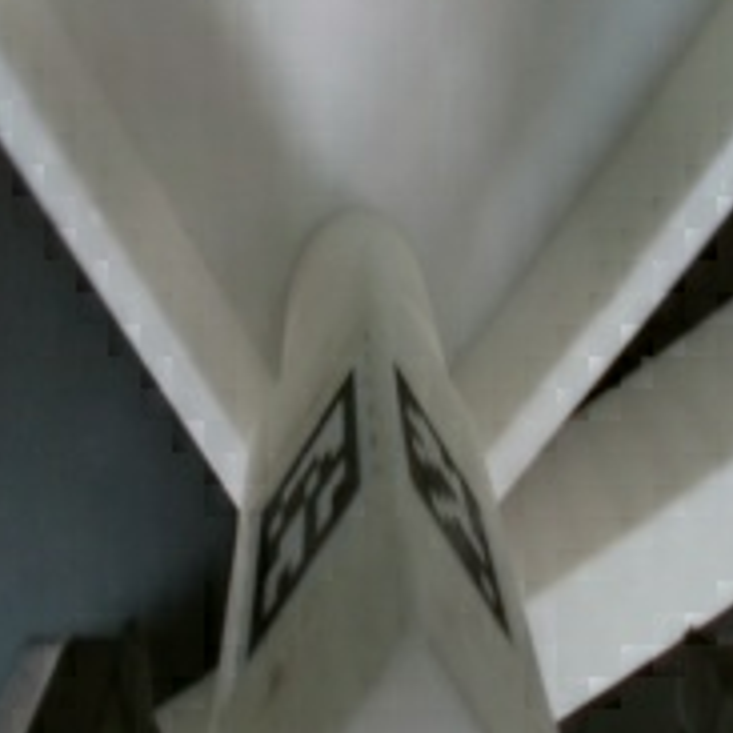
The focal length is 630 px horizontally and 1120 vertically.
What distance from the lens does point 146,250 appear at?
0.395 feet

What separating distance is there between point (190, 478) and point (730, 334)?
0.417ft

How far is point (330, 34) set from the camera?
13.1 centimetres

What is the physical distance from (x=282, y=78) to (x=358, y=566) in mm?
80

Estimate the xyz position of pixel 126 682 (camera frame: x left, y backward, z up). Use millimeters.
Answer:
(30, -80, -22)

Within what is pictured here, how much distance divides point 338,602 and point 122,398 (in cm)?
9.7

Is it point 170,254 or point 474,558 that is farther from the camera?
point 170,254

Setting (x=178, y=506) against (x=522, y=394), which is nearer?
(x=522, y=394)

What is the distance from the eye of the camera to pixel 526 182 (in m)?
0.141

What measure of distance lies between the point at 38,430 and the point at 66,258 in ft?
0.085

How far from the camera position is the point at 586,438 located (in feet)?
0.483

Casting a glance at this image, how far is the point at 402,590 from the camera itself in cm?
6.1

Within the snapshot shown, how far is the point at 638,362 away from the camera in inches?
6.02

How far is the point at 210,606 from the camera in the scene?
0.164 meters

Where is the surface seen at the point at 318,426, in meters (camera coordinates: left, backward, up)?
(0.007, -0.092, -0.005)

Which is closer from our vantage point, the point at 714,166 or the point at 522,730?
the point at 522,730

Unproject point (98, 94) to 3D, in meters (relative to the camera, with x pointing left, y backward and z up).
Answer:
(0.055, -0.130, 0.031)

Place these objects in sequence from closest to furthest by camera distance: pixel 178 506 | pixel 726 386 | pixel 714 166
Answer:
pixel 714 166
pixel 726 386
pixel 178 506

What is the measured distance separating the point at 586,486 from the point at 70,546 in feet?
0.405

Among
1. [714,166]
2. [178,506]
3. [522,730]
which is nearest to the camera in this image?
[522,730]

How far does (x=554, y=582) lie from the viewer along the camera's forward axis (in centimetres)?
13.5

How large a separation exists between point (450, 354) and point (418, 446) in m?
0.066

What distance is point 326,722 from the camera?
0.061 m
